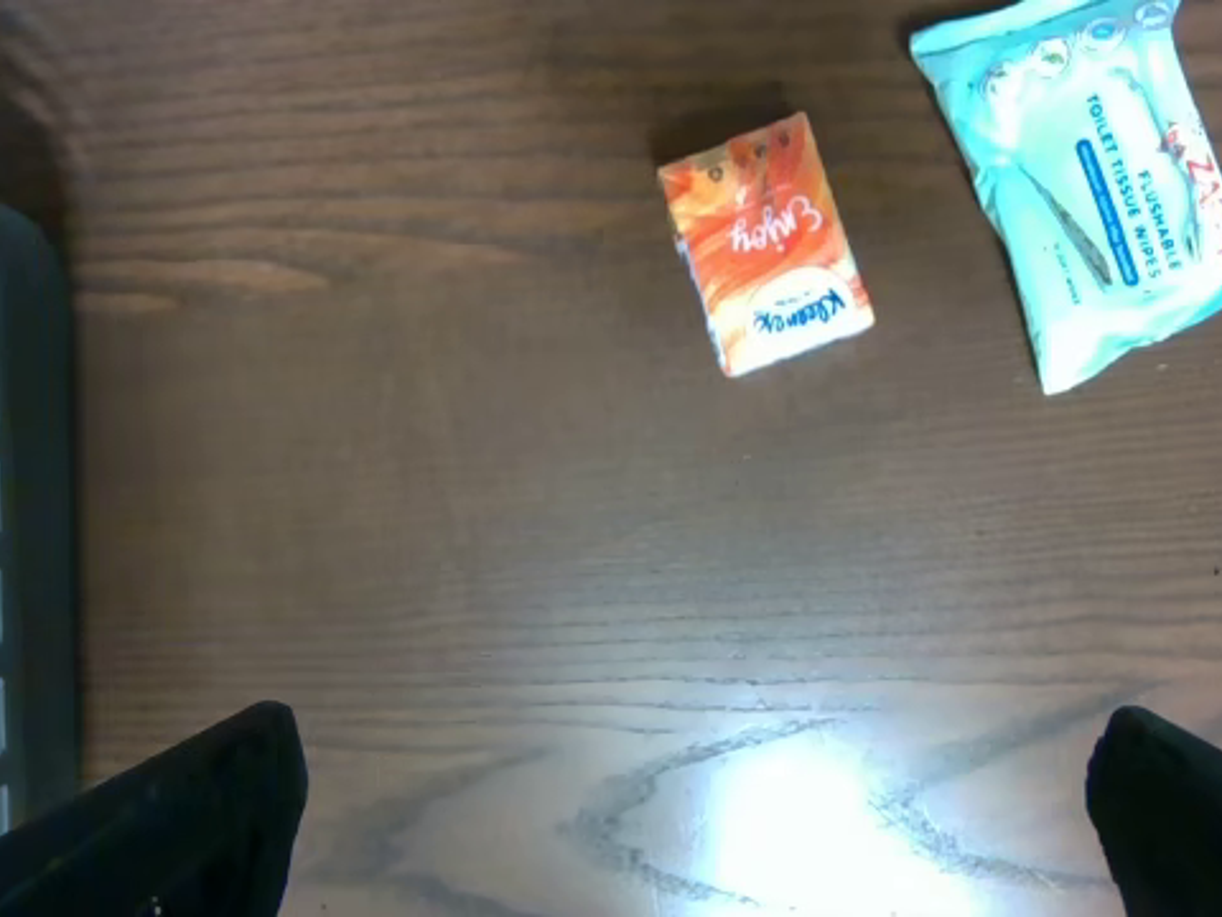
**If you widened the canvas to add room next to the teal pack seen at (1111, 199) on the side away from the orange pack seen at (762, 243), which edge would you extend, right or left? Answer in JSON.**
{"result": "right"}

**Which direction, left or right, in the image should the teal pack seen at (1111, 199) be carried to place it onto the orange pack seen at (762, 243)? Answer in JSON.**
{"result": "left"}

